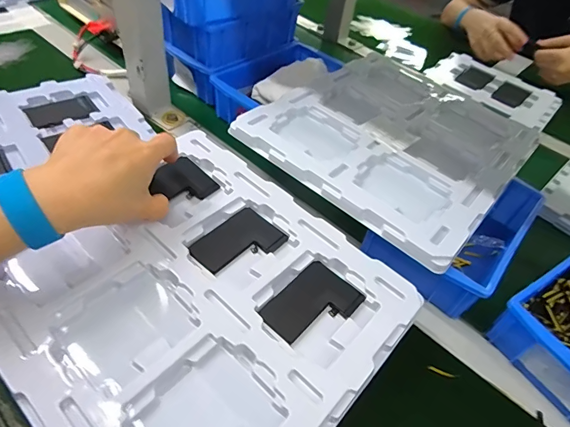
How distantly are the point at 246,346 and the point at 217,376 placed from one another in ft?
0.097

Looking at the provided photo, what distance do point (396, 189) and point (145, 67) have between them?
356 mm

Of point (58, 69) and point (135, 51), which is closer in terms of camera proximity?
point (135, 51)

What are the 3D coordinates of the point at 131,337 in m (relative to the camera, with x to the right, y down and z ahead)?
(-0.116, 0.093, 0.295)

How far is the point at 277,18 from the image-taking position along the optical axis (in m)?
0.587

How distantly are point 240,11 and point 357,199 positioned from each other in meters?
0.325

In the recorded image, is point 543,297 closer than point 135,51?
Yes

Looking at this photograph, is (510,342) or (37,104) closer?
(510,342)

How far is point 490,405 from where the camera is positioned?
0.343 meters

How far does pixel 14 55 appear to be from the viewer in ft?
2.088

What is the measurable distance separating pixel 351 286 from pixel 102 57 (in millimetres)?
577

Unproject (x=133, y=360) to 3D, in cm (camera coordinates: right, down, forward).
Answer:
(-11.0, 10.6, 28.3)

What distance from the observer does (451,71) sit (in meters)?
0.749

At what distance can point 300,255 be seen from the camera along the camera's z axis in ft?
1.197

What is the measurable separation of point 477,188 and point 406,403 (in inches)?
9.36

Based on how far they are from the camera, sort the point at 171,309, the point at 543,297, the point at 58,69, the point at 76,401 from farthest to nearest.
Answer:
the point at 58,69
the point at 543,297
the point at 171,309
the point at 76,401

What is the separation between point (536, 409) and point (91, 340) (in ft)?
1.256

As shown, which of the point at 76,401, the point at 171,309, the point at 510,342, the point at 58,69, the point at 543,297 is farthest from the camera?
the point at 58,69

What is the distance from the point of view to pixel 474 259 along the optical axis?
44.8cm

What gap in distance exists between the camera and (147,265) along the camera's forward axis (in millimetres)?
335

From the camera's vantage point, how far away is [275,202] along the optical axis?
0.406 meters

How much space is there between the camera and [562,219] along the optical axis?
0.526m

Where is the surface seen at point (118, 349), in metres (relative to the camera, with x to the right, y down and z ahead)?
(-0.123, 0.100, 0.287)
